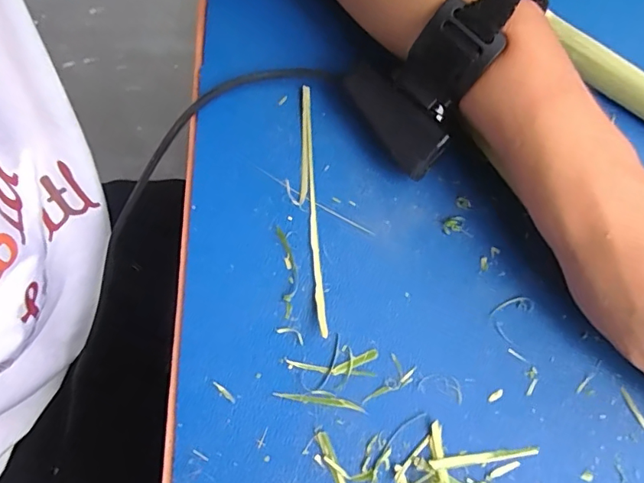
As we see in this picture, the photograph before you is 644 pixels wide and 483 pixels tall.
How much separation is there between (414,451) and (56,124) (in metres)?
0.277

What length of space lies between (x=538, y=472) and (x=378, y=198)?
0.562 ft

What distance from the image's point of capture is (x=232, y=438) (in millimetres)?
257

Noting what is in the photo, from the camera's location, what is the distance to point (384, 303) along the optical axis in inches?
10.91

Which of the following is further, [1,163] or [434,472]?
[1,163]

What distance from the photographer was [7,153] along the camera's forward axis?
0.290 metres

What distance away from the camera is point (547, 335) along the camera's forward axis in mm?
277

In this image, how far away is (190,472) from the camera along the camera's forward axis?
25.2 centimetres

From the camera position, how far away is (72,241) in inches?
14.71

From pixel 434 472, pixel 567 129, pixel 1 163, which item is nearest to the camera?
pixel 567 129

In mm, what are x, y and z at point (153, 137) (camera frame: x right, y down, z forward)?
(-408, -251, 1187)

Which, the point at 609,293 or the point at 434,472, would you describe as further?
the point at 434,472

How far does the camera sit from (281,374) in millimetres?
265

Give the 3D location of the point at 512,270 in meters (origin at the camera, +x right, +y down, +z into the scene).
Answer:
(0.110, 0.017, 0.284)

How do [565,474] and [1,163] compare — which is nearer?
[565,474]

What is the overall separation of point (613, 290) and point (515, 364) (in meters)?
0.069

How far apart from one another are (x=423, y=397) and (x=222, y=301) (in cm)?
12.2

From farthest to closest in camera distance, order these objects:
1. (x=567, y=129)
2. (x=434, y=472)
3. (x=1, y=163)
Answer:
1. (x=1, y=163)
2. (x=434, y=472)
3. (x=567, y=129)

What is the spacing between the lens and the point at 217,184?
11.46 inches

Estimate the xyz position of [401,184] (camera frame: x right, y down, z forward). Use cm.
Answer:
(4.7, -3.4, 29.2)

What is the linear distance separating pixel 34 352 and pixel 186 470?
0.211 m

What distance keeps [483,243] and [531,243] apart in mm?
28

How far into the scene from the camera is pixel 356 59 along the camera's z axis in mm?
285
